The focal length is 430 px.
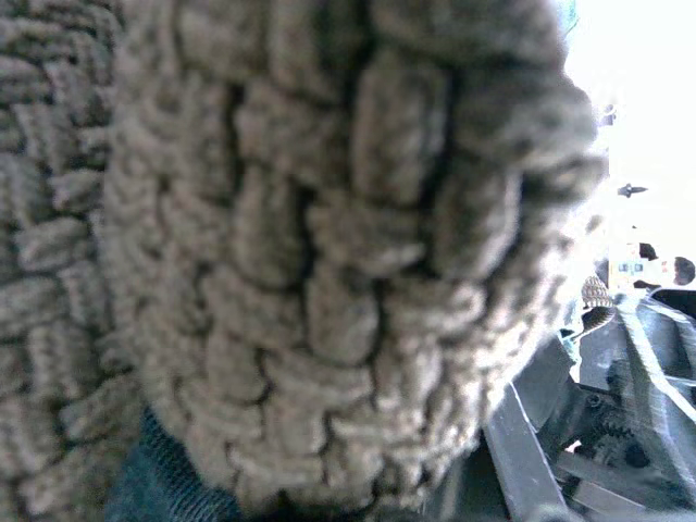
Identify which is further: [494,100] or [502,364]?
[502,364]

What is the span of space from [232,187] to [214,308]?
0.064 ft

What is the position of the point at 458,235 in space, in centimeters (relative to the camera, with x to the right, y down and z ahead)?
(1.6, -0.4, 6.1)

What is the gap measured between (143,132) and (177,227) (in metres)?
0.015

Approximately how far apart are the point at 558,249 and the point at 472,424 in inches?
1.37

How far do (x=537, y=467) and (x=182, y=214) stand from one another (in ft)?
0.264

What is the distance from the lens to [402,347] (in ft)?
0.217

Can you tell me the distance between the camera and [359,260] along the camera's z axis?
0.061 metres

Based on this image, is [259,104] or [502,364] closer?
[259,104]

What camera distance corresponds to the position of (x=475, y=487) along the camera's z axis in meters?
0.078

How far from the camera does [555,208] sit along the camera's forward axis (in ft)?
0.211

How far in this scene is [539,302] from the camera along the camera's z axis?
0.074 meters

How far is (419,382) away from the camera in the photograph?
69 millimetres

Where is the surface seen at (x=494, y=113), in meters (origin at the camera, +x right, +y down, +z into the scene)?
(0.019, -0.019, 0.056)

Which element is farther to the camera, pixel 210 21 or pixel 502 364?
pixel 502 364

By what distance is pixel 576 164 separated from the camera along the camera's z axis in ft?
0.206

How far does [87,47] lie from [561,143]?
3.00 inches

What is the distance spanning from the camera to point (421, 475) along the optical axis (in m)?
0.076

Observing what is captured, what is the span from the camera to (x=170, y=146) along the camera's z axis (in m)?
0.061

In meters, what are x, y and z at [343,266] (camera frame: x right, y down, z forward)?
(-0.001, 0.001, 0.062)
